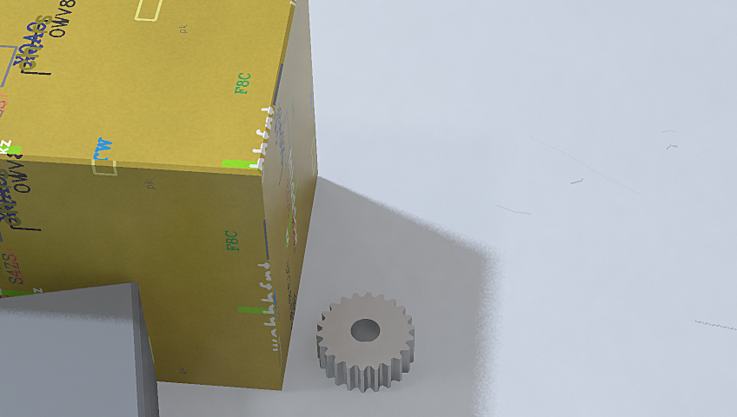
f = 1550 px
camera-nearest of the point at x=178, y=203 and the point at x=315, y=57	point at x=178, y=203
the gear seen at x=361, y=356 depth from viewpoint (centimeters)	35.3
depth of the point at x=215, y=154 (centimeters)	30.6
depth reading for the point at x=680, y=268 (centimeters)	38.0
